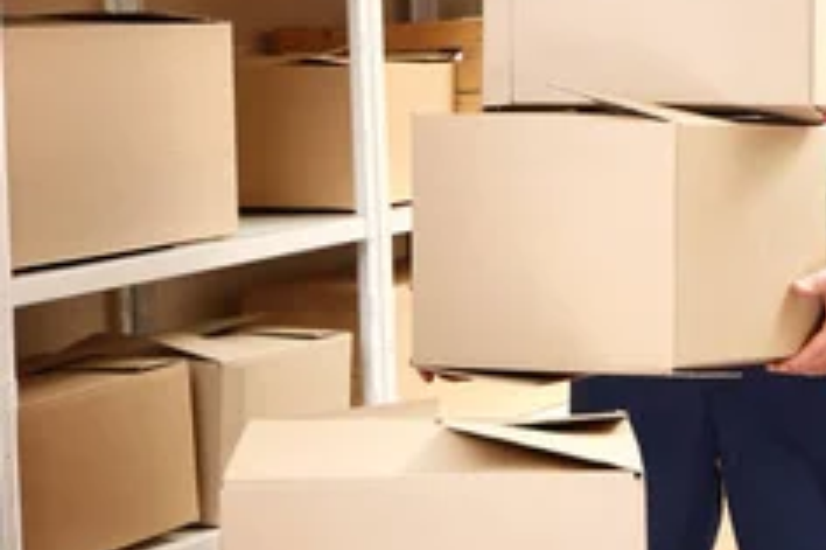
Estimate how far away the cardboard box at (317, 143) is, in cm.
343.8
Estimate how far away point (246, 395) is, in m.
3.159
